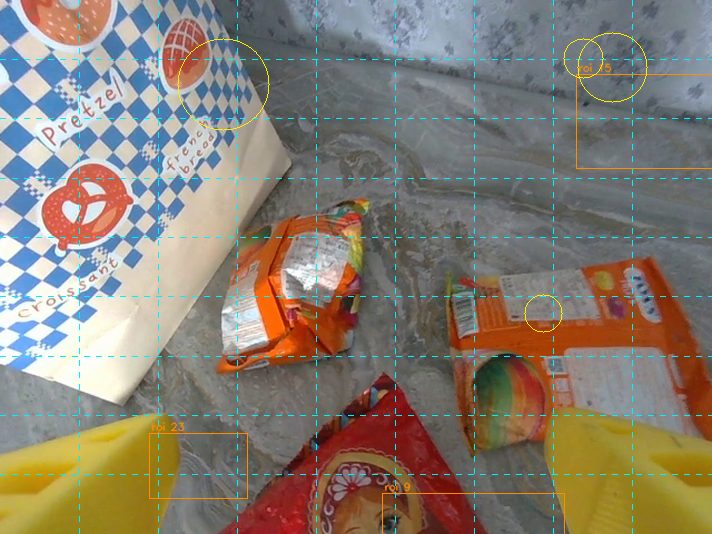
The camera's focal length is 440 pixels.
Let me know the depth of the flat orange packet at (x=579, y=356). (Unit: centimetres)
28 centimeters.
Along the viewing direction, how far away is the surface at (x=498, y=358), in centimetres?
28 centimeters.
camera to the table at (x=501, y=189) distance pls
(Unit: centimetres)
39 centimeters.
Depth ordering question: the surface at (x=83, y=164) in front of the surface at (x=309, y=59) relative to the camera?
Yep.
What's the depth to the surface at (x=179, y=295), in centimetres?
37 centimeters.
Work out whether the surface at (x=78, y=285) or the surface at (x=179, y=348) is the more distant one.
The surface at (x=179, y=348).
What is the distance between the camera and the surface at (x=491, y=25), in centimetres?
42 centimeters.
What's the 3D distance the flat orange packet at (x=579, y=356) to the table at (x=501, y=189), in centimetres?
17 centimeters.
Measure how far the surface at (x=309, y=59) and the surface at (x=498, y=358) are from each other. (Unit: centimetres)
43 centimeters.
